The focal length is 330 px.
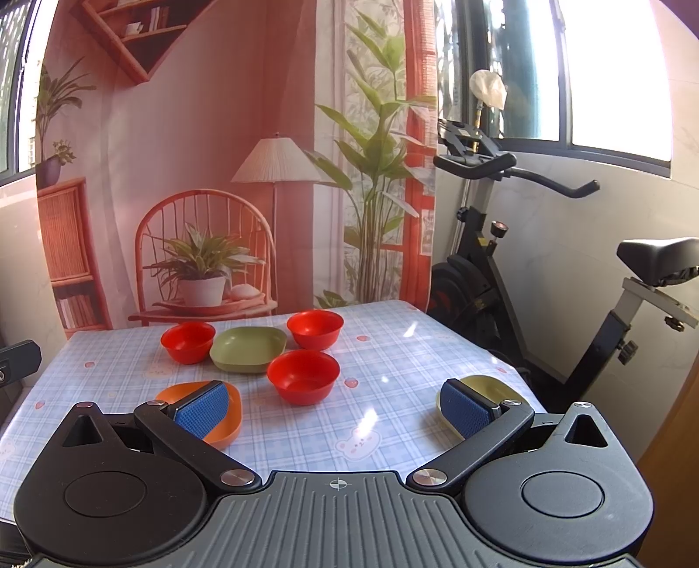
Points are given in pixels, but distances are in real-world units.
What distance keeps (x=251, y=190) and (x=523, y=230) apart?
97.6 centimetres

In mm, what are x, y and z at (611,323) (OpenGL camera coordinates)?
(601, -42, -524)

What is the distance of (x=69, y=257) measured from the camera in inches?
28.08

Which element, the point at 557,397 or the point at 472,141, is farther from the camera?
the point at 472,141

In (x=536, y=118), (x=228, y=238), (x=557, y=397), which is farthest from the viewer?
(x=536, y=118)

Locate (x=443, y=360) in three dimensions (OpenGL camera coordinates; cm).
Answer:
(21.7, -11.4, -63.6)

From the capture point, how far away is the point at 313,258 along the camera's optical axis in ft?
3.138

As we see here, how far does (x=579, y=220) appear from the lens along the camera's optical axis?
0.820m

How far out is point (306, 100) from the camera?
749 millimetres

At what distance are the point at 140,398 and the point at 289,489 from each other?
0.587 metres

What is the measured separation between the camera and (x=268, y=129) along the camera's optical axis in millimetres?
756

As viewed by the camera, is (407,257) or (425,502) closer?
(425,502)

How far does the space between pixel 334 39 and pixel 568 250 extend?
98.3cm

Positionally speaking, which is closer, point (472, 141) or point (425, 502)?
point (425, 502)

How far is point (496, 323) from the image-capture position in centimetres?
92.0

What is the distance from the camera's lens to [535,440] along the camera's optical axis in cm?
7.4

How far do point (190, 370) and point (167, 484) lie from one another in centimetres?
60.7

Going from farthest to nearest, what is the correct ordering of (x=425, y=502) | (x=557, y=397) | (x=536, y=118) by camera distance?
(x=536, y=118) > (x=557, y=397) > (x=425, y=502)

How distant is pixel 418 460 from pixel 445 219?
1163 mm

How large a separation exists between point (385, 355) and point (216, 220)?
1.859 feet

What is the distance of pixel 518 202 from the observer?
107.5cm

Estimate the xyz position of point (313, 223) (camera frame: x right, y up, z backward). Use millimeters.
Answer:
(-69, 232, -909)

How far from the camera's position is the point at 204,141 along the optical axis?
722 mm
